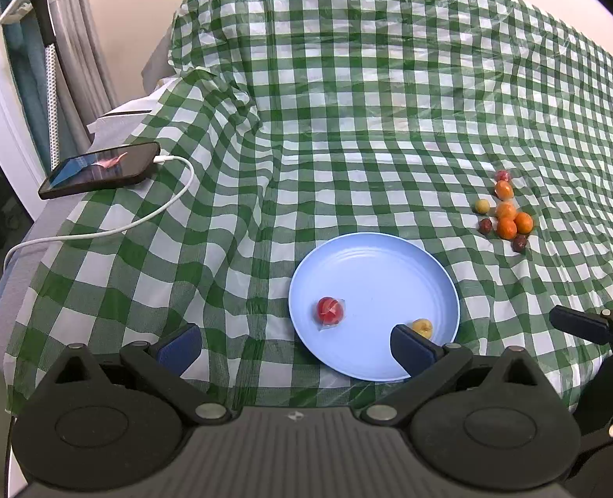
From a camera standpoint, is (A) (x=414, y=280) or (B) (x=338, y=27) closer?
(A) (x=414, y=280)

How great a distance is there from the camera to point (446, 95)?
1.814 feet

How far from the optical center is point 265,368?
28.2cm

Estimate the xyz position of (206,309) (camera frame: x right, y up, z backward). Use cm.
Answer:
(-10.3, -6.2, -28.2)

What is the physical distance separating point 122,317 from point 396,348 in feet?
0.638

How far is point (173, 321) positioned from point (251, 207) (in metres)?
0.202

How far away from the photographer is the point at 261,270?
37.2 centimetres

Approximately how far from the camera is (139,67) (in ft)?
2.260

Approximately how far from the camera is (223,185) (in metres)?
0.409

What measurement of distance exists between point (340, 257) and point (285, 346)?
136mm

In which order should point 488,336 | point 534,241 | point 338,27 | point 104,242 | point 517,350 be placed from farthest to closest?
point 338,27 → point 534,241 → point 488,336 → point 104,242 → point 517,350

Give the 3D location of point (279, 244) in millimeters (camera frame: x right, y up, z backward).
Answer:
(-37, 7, -402)

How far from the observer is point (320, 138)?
1.962 feet

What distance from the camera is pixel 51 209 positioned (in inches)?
8.81

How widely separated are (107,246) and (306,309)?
0.723 ft

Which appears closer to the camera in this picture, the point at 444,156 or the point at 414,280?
the point at 414,280

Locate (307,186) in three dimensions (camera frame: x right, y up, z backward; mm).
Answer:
(2, 106, -489)

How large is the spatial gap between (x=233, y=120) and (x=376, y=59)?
34.6cm

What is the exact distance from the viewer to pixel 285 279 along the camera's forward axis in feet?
1.195

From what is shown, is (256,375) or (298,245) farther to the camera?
(298,245)

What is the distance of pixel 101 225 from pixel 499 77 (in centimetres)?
83.4

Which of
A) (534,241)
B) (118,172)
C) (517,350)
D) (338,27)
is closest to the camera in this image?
(517,350)

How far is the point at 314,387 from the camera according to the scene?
265 millimetres
